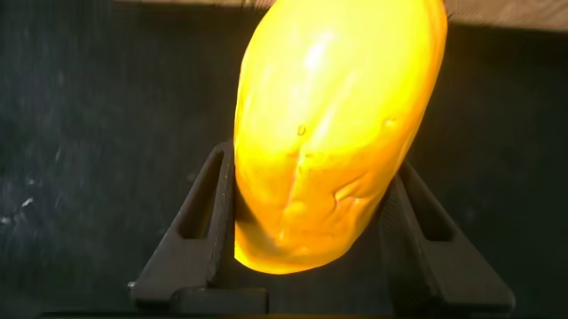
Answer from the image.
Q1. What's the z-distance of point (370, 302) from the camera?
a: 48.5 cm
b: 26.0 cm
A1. b

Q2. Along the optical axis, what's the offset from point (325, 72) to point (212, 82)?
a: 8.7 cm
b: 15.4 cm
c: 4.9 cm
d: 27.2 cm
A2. b

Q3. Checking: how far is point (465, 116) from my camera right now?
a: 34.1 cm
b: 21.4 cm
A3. b

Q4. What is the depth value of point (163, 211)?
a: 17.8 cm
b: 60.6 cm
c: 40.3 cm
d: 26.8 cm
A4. d

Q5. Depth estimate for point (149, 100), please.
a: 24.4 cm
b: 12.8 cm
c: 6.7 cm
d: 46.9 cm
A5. a

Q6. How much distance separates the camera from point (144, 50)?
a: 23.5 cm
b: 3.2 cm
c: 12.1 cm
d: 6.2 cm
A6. a

